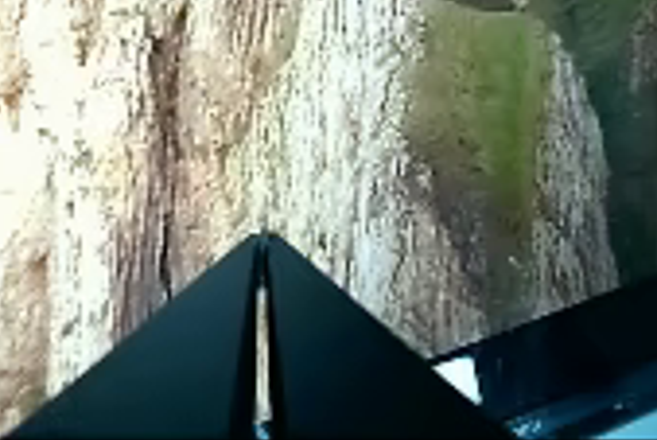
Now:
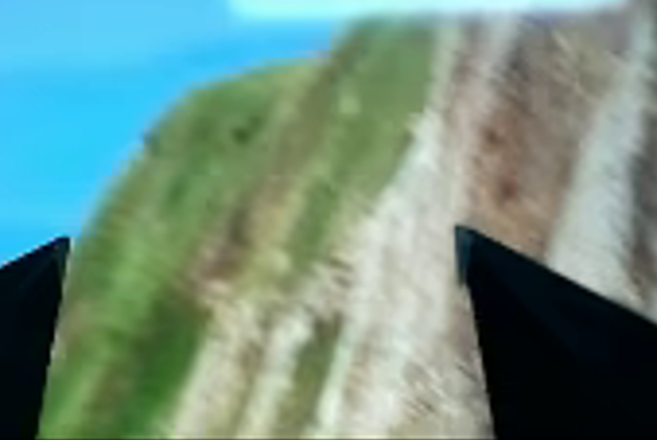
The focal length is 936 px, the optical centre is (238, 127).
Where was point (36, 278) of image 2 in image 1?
on the gripper
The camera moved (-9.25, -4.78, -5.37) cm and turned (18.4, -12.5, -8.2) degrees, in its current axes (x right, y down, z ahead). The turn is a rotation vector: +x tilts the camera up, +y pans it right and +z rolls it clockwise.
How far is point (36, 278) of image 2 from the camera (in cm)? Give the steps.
Match in image 1: it moves with the camera, so can't triangulate
Depth: about 13.3 cm
